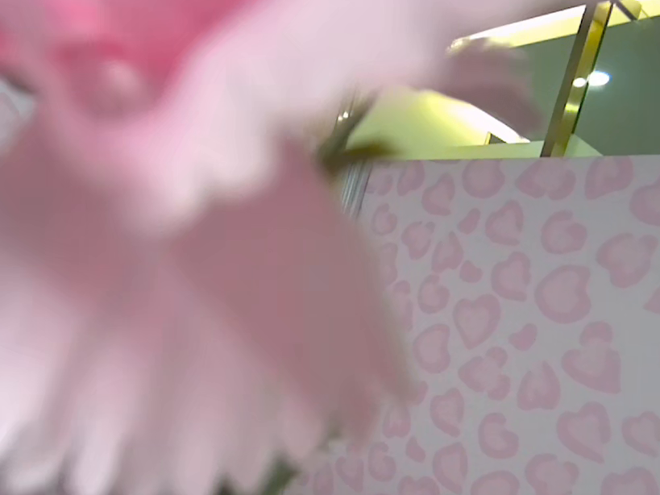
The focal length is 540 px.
I'm trying to figure out if the surface at (622,185) or the surface at (362,488) is closer to the camera. Which?
the surface at (622,185)
If you stretched a string from the surface at (424,248) straight to the surface at (622,185), how long would it be in meters? No need to be exact.
0.27 metres
Is the camera more than 2 metres away from the surface at (395,259)?
no
By how much does the camera's distance to the surface at (425,401) exceed its distance to the surface at (651,347) in meters? No need to be exact.
0.18 metres
What is the true 3D distance from the surface at (362,488) to the surface at (651,347) in meters? No need to be exact.
0.45 metres
